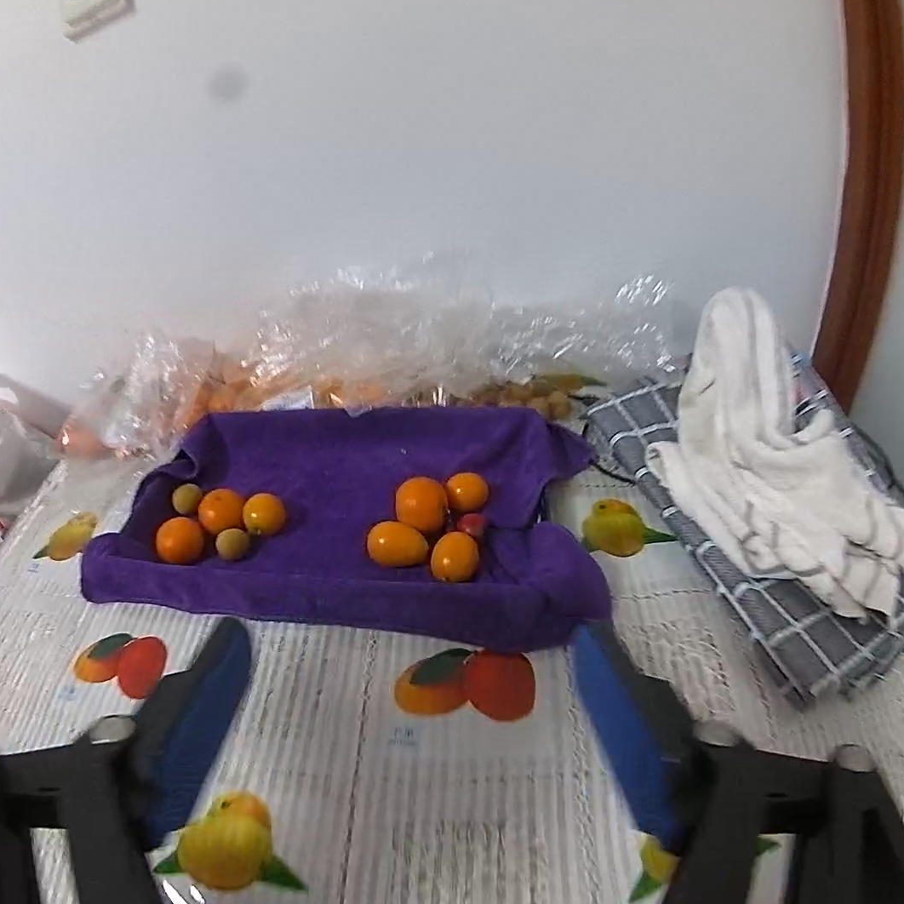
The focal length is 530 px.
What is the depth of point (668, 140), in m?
0.38
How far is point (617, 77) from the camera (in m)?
0.35
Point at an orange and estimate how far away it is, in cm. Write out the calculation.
Pixel: (419, 503)
Endpoints: (420, 477), (420, 532)
Apparent size = 532 - 477 = 55 px
True size ≈ 4.1 cm
Depth = focal length * true size / apparent size = 530 * 4.1 / 55 = 39.5 cm
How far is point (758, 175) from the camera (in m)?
0.39
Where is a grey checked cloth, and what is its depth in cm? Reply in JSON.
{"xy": [816, 653], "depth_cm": 23.9}
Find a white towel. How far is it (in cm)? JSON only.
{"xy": [783, 495], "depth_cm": 28.9}
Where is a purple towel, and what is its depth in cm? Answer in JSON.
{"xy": [334, 468], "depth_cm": 46.5}
